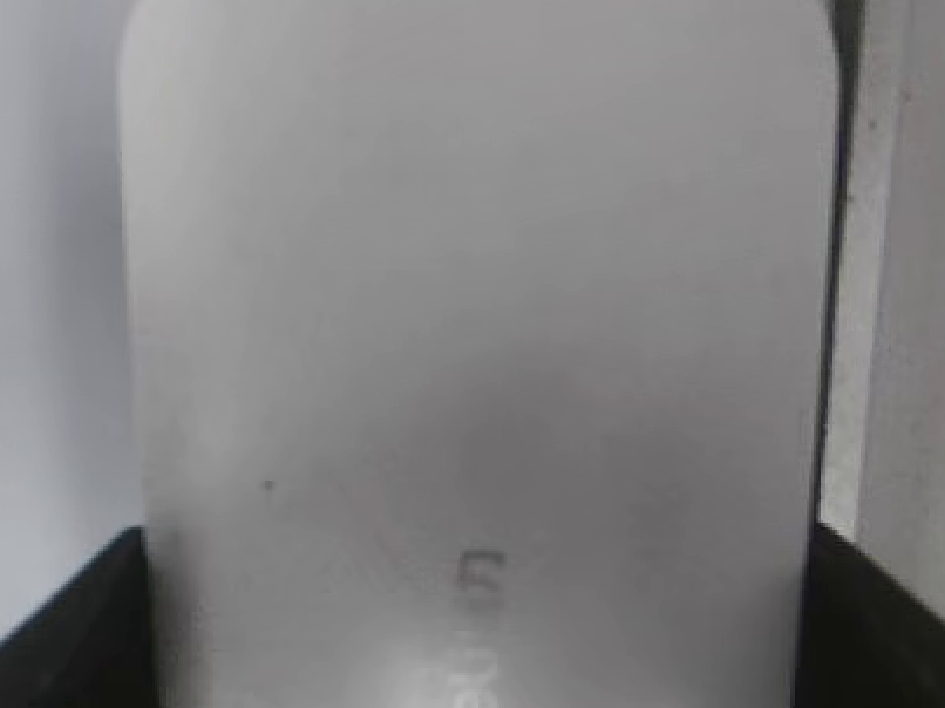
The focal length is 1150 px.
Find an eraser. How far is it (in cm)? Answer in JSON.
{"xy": [479, 312], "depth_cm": 9.8}
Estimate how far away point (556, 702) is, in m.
0.105
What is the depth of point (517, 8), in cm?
9.3
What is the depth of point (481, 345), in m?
0.098
